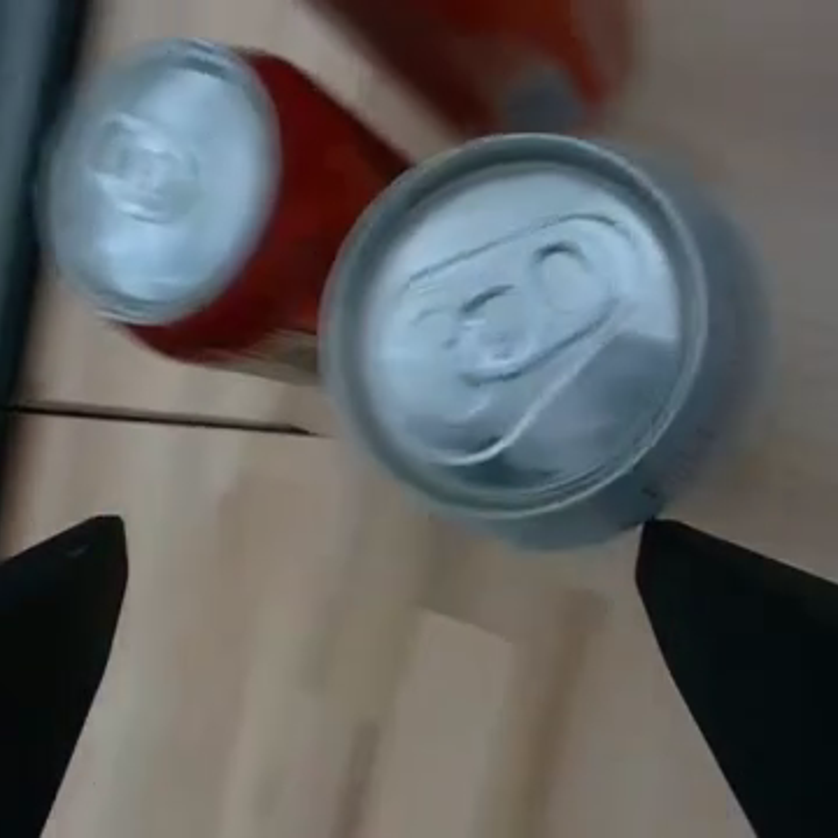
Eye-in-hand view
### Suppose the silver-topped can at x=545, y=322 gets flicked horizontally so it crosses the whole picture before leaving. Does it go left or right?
Left

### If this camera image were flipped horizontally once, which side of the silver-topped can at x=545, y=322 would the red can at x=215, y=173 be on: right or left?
Right

